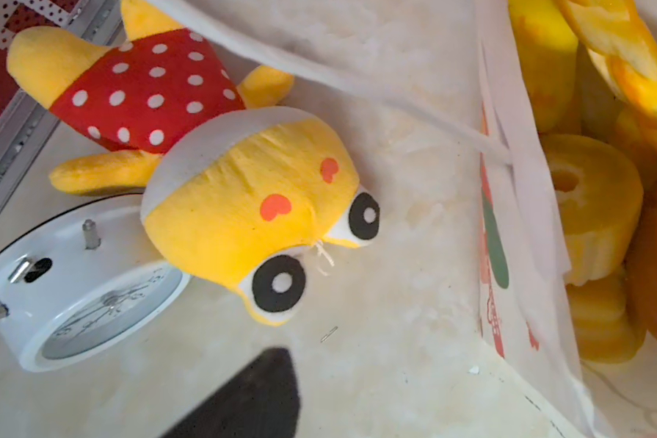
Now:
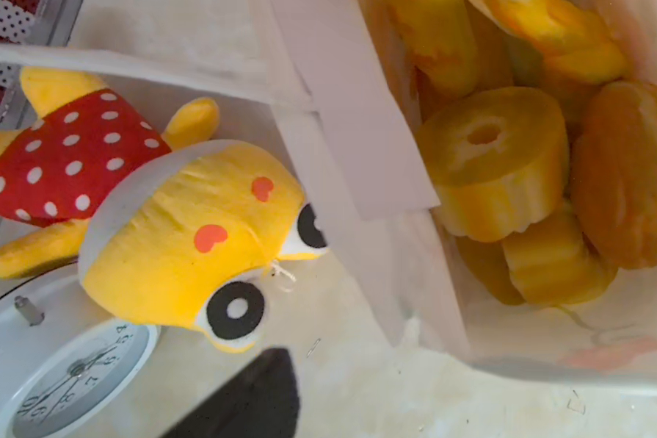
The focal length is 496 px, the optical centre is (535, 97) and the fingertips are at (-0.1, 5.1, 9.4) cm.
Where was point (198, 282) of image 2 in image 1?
[253, 248]
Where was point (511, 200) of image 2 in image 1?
[582, 254]
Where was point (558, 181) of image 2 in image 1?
[624, 246]
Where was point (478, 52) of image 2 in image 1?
[571, 99]
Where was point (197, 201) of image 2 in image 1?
[271, 168]
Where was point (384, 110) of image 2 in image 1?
[539, 160]
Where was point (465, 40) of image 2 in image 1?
[565, 86]
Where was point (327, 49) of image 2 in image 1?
[508, 95]
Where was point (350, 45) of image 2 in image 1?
[517, 89]
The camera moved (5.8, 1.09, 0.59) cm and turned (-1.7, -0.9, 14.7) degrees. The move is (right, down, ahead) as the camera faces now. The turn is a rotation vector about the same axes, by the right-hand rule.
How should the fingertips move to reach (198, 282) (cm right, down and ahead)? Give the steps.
In image 1: (253, 248)
Lens distortion: small
Without the rotation = (253, 248) rotated by (1.7, 0.9, -14.7) degrees = (311, 295)
Shift in x = 311 - 198 = 113 px
Pixels from centre = 311 - 535 = -224 px
Depth = (focal length * move right - pixels from centre * move ahead) / shift = (496 * 5.8 - (-224) * 0.59) / 113 = (2876.8 - (-132.16)) / 113 = 3008.96 / 113 = 26.6 cm
Right of the camera ≈ -18.2 cm
Down from the camera ≈ 9.3 cm
Offset = (right, down, depth) - fingertips = (-18.2, 9.3, 26.6) - (-0.1, 5.1, 9.4) = (-18.1, 4.2, 17.2) cm
Between the fingers? no
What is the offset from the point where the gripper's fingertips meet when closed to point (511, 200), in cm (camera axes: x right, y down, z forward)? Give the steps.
In image 1: (582, 254)
Lens distortion: small
Without the rotation = (582, 254) rotated by (1.7, 0.9, -14.7) degrees = (626, 221)
Shift in x = 626 - 511 = 115 px
Pixels from centre = 626 - 535 = 91 px
Depth = (focal length * move right - pixels from centre * move ahead) / shift = (496 * 5.8 - 91 * 0.59) / 115 = (2876.8 - 53.69) / 115 = 2823.11 / 115 = 24.5 cm
Right of the camera ≈ -1.2 cm
Down from the camera ≈ 4.8 cm
Offset = (right, down, depth) - fingertips = (-1.2, 4.8, 24.5) - (-0.1, 5.1, 9.4) = (-1.1, -0.3, 15.1) cm
Between the fingers? no
